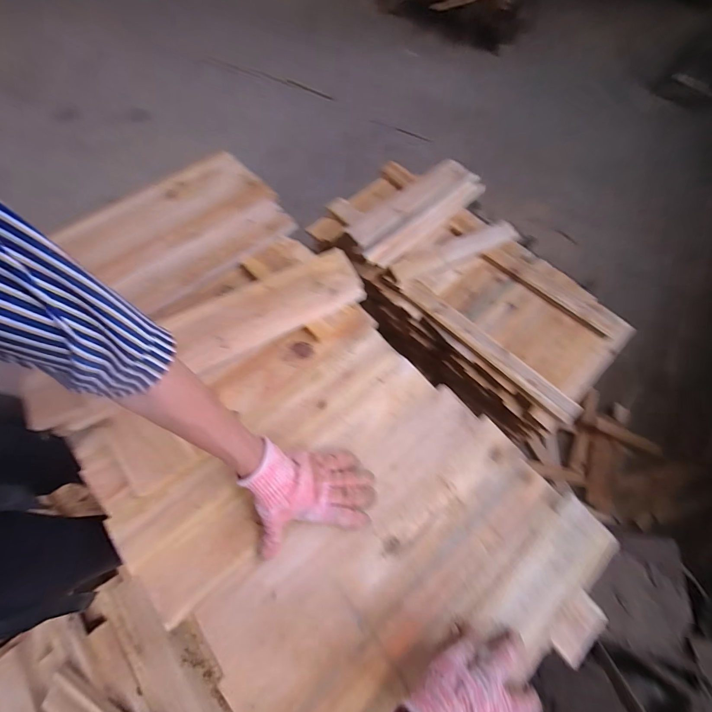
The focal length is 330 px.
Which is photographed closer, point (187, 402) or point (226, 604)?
point (187, 402)

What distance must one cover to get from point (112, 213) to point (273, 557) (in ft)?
2.130

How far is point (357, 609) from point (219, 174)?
0.778 m

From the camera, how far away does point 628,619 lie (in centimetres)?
124.8

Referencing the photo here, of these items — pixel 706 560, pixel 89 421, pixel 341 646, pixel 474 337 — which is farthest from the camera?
pixel 706 560

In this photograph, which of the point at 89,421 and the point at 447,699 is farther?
the point at 89,421

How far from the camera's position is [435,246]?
1092 millimetres

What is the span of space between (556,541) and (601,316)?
2.845 feet

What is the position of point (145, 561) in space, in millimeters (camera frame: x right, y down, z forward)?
(-277, 270, 440)

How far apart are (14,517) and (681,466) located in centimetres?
263.4

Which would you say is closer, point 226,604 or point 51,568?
point 226,604

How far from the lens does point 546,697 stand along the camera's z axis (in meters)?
1.404

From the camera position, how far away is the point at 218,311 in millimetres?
529

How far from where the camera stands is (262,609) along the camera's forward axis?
1.384 ft

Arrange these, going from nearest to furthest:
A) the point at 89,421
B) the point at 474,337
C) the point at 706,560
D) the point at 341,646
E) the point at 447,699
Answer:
the point at 447,699, the point at 341,646, the point at 89,421, the point at 474,337, the point at 706,560

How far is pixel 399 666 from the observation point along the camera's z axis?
0.406m

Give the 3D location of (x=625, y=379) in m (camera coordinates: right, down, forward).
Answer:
(1.517, 0.133, 1.882)

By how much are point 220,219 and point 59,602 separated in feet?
2.216

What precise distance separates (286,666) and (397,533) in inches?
7.87

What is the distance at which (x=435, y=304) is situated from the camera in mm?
1042

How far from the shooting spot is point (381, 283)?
3.563 ft

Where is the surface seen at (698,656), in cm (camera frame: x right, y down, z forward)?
(120.9, 106.3, 118.0)

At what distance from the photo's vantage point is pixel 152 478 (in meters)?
0.467
